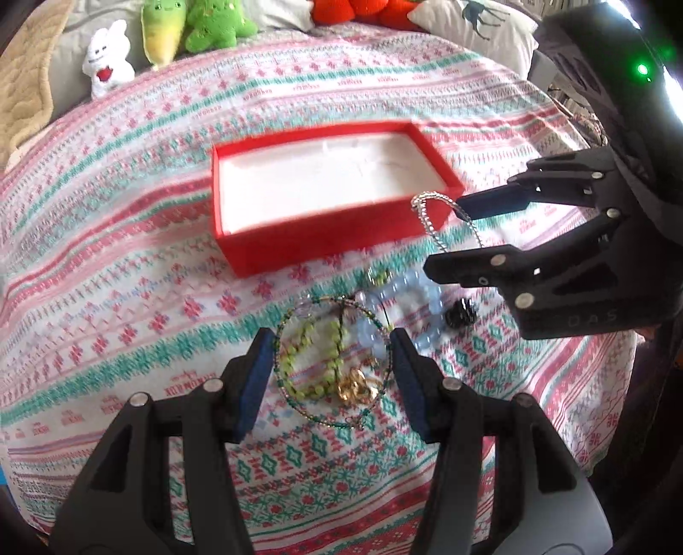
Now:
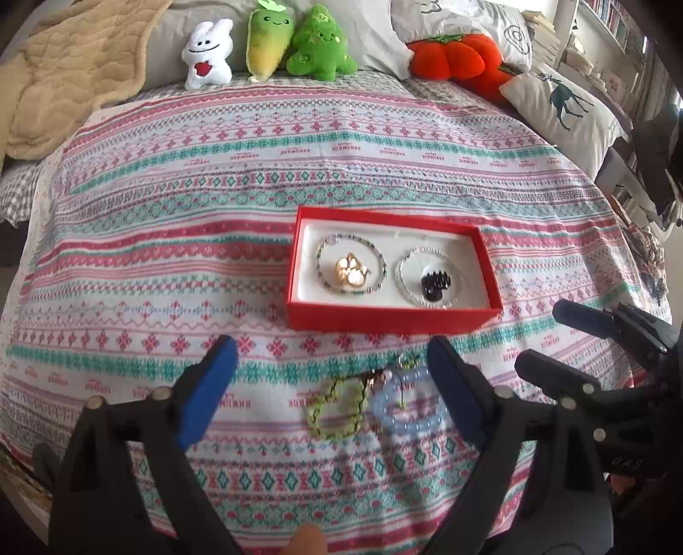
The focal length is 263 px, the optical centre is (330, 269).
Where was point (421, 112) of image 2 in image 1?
[328, 47]
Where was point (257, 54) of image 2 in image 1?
[154, 42]
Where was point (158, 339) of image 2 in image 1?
[106, 337]
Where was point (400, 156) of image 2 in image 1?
[315, 89]
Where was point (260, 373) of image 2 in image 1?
[216, 336]
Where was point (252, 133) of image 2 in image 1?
[161, 111]
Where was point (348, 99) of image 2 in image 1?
[250, 52]
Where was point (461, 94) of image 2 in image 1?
[368, 29]
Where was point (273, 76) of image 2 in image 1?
[175, 59]
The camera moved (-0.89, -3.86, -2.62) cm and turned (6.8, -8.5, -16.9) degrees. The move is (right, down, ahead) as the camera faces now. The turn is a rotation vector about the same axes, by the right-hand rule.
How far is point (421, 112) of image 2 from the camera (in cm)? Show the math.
Same point in image 1: (328, 47)
Lens distortion: too large to triangulate
Depth ≈ 39.0 cm
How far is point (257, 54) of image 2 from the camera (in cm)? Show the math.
Same point in image 1: (154, 42)
Lens distortion: too large to triangulate
Depth ≈ 40.5 cm
